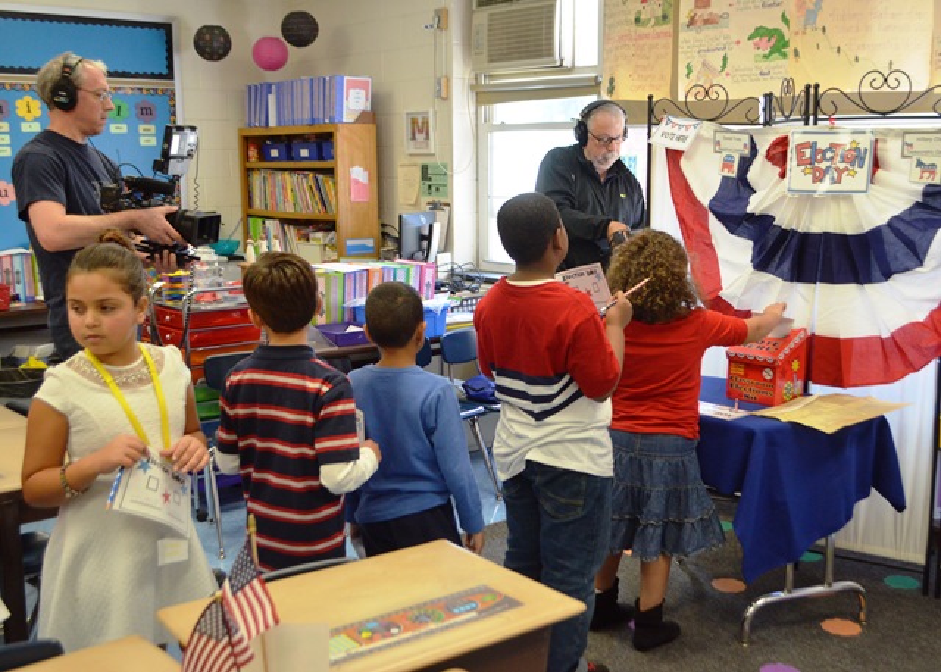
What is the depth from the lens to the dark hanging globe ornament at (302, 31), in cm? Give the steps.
Edge pixels: (280, 29), (319, 30)
True size across the view ≈ 24.5 cm
Size in pixels = √((319 − 280)² + (30 − 29)²) = 39 px
Focal length ≈ 990 px
Depth = focal length × true size ÷ size in pixels = 990 × 24.5 ÷ 39 = 621.9 cm
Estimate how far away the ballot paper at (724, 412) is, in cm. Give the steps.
Edge pixels: (698, 407), (749, 414)
True size across the view ≈ 15.9 cm
Size in pixels = √((749 − 698)² + (414 − 407)²) = 51 px
Depth = focal length × true size ÷ size in pixels = 990 × 15.9 ÷ 51 = 308.6 cm
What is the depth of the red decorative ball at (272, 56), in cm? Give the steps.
Edge pixels: (251, 53), (289, 53)
True size across the view ≈ 24.6 cm
Size in pixels = 289 − 251 = 38 px
Depth = focal length × true size ÷ size in pixels = 990 × 24.6 ÷ 38 = 640.9 cm
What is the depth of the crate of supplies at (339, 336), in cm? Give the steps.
Edge pixels: (317, 330), (363, 327)
True size across the view ≈ 20.1 cm
Size in pixels = √((363 − 317)² + (330 − 327)²) = 46 px
Depth = focal length × true size ÷ size in pixels = 990 × 20.1 ÷ 46 = 432.6 cm
